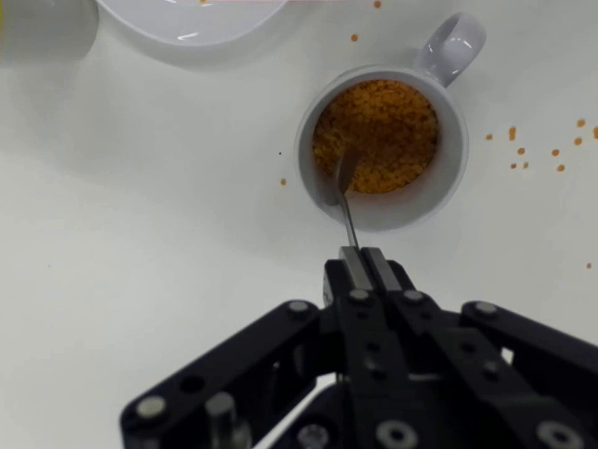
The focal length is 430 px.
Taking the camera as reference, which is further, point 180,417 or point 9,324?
point 9,324

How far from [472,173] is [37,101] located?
0.346 m

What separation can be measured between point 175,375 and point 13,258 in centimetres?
39.6

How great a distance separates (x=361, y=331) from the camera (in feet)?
0.342

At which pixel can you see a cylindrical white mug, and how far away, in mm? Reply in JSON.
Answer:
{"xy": [50, 32], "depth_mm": 264}

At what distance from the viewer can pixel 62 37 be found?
278 mm

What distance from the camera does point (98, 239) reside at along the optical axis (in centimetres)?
37.8

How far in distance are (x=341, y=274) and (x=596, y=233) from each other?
10.70 inches

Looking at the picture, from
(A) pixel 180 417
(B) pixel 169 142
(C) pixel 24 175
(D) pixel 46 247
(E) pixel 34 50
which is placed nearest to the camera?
(A) pixel 180 417

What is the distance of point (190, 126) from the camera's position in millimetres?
329

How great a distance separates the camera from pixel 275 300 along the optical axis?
0.380 m

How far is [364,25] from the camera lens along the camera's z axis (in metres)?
0.290

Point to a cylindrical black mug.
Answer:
[402, 210]

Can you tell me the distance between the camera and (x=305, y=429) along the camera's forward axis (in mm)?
83

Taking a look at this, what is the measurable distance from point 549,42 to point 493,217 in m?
0.122

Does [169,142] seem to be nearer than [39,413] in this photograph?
Yes

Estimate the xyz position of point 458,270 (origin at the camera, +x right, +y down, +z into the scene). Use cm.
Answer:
(12.7, 3.7, 34.9)

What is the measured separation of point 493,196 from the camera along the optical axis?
32.4 cm

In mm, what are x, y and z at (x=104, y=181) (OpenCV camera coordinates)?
(-166, -37, 356)

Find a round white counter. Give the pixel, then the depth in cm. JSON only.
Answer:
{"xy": [134, 281], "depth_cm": 39.0}

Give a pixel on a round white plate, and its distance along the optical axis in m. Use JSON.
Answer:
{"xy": [183, 22], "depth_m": 0.294}
